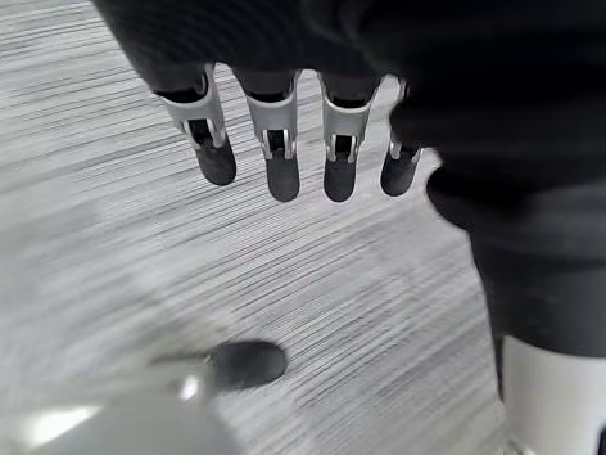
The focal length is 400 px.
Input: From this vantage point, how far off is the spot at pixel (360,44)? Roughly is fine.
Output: 6 cm
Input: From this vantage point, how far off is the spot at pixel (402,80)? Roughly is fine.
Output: 6 cm
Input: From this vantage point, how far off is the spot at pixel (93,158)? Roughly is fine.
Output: 56 cm
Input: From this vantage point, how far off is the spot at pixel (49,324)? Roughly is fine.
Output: 50 cm
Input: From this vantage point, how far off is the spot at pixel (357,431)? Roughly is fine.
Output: 54 cm
